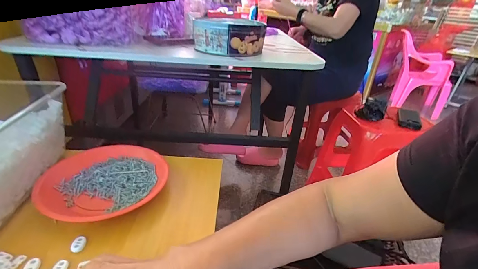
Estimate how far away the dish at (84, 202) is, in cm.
44.4
